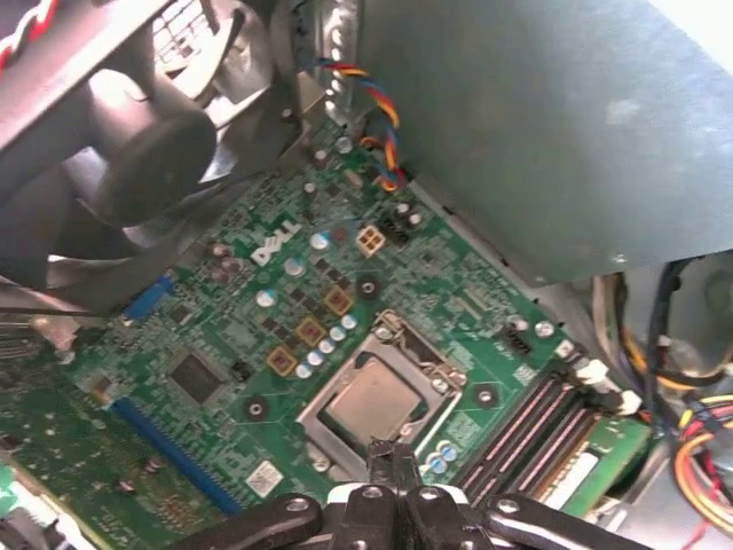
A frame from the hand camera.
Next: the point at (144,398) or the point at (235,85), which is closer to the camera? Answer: point at (235,85)
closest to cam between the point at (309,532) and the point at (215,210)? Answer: point at (309,532)
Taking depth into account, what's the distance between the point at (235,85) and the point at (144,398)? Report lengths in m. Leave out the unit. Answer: 0.142
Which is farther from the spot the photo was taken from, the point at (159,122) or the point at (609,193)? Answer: point at (609,193)
